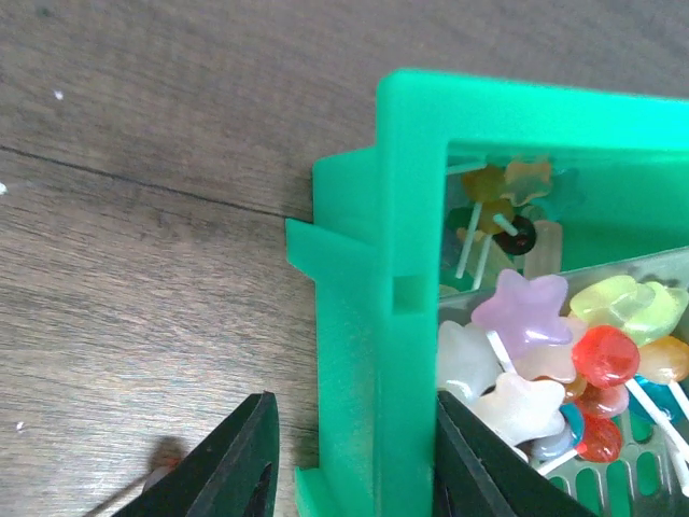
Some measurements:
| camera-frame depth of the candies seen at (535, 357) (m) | 0.098 |
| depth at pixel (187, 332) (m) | 0.135 |
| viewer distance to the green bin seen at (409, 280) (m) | 0.070 |
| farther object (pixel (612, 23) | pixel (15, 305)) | pixel (612, 23) |
